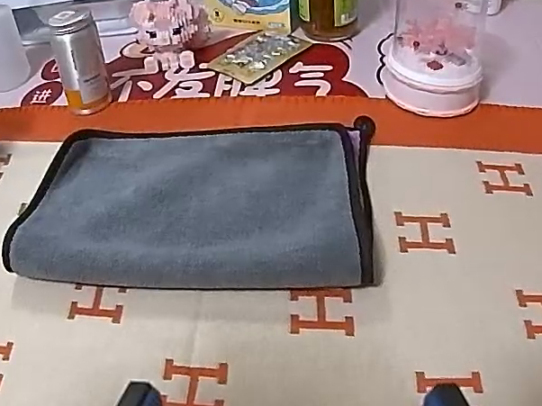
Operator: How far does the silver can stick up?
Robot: 11.1 cm.
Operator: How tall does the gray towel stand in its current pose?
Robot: 3.0 cm.
